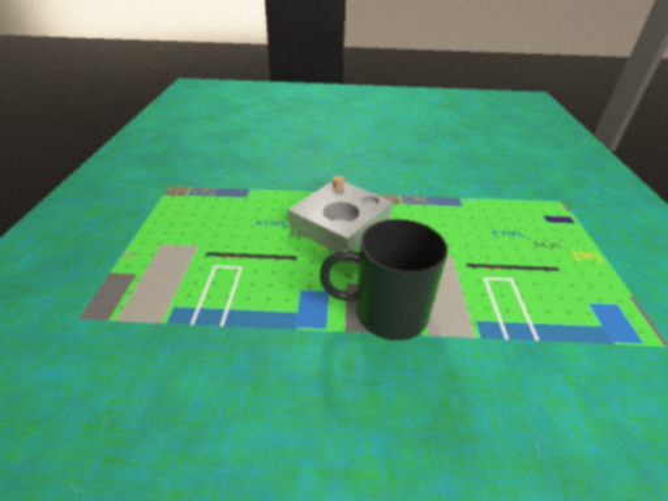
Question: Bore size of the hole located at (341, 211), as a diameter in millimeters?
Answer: ~47mm

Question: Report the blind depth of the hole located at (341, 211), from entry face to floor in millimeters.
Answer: ~16mm

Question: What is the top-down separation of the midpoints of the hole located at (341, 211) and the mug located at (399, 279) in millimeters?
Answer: ~150mm

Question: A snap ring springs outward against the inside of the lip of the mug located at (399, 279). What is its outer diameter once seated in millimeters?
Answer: ~74mm

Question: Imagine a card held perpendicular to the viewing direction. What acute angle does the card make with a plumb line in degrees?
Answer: ~40°

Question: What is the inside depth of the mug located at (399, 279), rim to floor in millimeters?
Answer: ~88mm

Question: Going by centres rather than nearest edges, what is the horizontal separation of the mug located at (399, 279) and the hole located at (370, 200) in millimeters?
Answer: ~168mm

